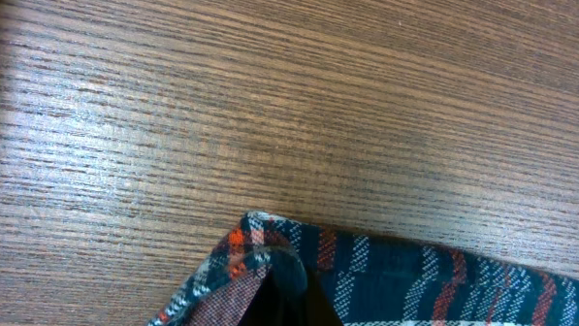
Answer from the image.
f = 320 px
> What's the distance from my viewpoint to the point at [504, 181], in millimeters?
126
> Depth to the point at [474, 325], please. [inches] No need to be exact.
5
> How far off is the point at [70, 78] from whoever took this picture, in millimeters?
97
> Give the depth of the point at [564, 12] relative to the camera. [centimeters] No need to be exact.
13
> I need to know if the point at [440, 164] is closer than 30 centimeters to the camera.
yes
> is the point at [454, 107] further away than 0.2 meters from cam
no
